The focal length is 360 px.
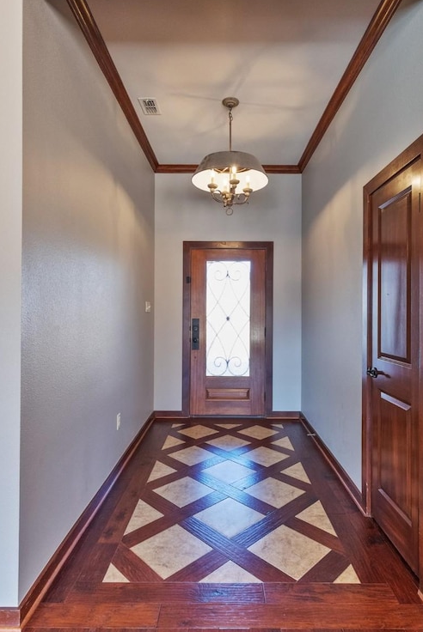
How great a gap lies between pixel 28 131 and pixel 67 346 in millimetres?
987

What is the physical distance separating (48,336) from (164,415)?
8.96 feet

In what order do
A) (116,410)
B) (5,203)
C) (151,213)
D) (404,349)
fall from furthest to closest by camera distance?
1. (151,213)
2. (116,410)
3. (404,349)
4. (5,203)

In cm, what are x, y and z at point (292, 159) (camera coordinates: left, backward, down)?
(-89, -383, -171)

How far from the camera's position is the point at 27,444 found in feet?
4.93

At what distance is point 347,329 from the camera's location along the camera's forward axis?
2.49m

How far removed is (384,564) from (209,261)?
316 cm

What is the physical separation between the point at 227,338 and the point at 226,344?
0.07 m

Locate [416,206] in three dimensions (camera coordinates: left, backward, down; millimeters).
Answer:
(-941, -1589, -503)

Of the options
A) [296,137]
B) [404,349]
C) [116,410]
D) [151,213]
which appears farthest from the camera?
[151,213]

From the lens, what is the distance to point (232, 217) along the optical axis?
162 inches

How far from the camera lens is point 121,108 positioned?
2.74 m

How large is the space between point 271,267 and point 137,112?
6.88 ft

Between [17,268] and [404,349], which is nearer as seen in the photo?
[17,268]

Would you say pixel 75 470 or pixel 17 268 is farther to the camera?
pixel 75 470

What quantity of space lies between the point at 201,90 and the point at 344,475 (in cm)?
294

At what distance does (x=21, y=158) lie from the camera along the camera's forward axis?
1.42 meters

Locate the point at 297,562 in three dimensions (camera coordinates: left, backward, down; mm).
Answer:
(-427, -1794, 1215)

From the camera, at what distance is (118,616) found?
1509 millimetres

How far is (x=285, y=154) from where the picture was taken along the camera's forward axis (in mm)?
3687

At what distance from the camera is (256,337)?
4.16 meters

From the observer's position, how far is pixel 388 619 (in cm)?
145

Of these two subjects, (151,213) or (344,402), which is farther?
(151,213)
